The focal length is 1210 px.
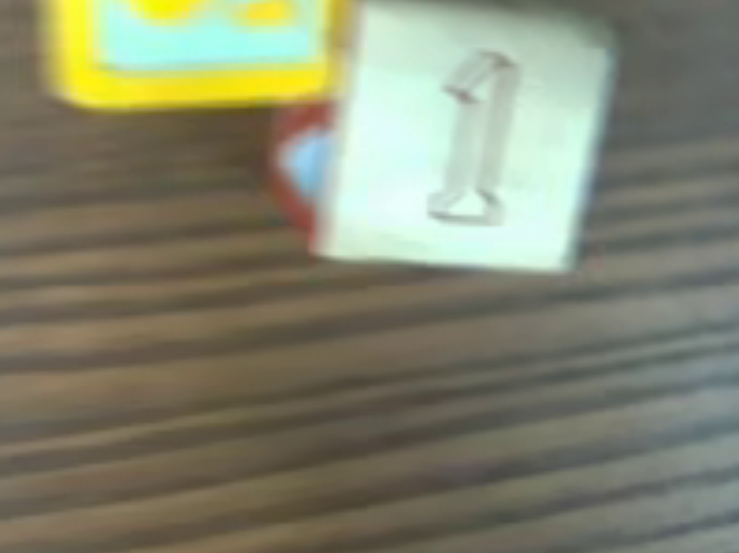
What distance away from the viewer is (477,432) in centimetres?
18.3

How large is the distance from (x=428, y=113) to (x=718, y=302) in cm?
7.5

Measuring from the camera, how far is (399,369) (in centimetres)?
17.6

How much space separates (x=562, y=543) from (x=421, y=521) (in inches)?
0.96

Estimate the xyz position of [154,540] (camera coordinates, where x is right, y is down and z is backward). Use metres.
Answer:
(-0.032, 0.039, -0.176)

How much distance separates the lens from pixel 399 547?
188 mm

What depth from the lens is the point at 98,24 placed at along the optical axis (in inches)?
4.62

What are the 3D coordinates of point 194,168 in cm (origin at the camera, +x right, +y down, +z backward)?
(-2.3, -1.4, -15.7)

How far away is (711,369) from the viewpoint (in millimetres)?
190

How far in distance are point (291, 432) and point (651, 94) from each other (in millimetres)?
69

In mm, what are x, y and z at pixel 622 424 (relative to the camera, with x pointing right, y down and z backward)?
(38, 23, -190)

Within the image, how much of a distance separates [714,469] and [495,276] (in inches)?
2.07

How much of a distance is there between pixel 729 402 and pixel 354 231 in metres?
0.085

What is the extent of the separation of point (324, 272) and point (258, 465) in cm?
3.1

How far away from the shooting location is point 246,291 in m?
0.165

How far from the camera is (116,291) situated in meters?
0.161

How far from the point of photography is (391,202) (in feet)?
0.437

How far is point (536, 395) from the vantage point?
0.184 meters
